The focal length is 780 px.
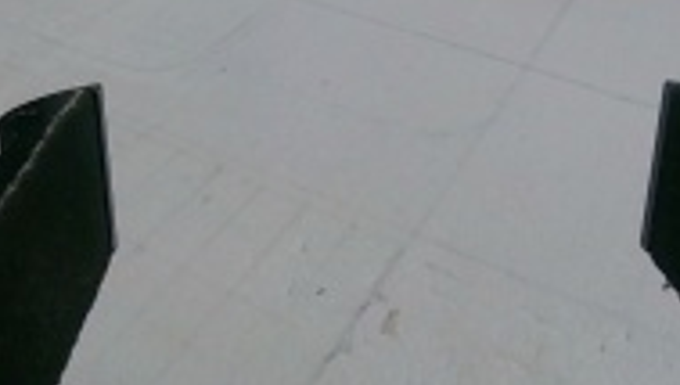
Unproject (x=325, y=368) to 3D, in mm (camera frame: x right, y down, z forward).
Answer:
(-5, 52, 240)

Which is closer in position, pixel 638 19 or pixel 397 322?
pixel 397 322

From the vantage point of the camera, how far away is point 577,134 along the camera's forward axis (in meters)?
0.328

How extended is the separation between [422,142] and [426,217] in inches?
1.68

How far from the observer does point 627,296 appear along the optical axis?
0.877ft

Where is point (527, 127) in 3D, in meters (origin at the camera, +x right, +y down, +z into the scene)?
(0.078, -0.028, 0.331)

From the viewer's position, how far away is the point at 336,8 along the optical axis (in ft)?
1.302

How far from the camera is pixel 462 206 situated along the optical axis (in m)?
0.294

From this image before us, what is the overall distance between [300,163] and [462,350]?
0.099 m

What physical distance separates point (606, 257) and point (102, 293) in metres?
0.171

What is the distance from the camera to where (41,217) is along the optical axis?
8.1 cm

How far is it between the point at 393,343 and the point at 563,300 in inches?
2.33

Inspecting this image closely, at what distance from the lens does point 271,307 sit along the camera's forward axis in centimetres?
25.6

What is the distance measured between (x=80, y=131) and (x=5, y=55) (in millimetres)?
297

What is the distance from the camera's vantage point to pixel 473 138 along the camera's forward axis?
1.063 feet

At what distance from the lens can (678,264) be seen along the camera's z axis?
0.331 feet

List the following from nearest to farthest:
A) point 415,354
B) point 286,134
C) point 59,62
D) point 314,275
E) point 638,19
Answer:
1. point 415,354
2. point 314,275
3. point 286,134
4. point 59,62
5. point 638,19

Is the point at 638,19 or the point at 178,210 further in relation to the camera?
the point at 638,19

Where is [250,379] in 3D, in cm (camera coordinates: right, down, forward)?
(-2.7, 5.4, 23.6)

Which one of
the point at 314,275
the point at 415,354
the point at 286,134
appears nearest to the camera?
the point at 415,354

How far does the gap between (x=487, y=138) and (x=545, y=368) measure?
0.109 m

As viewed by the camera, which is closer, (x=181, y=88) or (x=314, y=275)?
(x=314, y=275)

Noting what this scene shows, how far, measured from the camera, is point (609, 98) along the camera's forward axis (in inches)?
13.70
